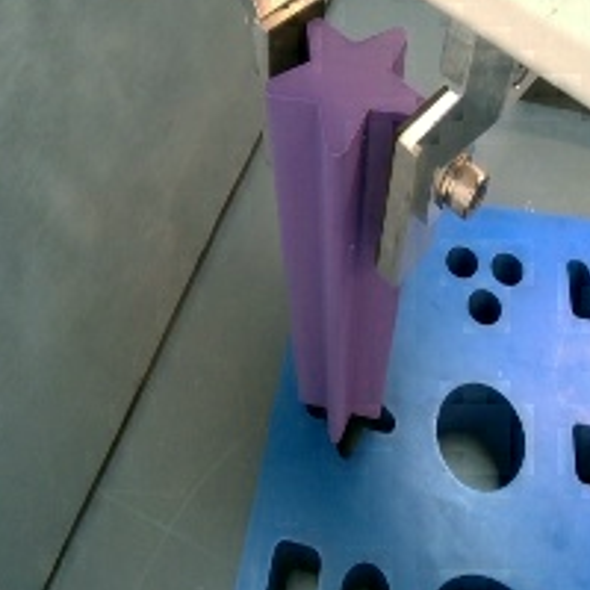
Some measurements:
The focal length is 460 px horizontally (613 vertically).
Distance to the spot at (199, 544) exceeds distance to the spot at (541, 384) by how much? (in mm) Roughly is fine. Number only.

36

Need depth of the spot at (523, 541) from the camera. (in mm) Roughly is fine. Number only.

206

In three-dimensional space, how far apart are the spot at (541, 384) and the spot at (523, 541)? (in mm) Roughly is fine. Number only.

63

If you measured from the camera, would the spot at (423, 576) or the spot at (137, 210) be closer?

spot at (423, 576)

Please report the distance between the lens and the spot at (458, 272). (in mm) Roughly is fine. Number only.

292

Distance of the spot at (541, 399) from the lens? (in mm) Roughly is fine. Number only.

233

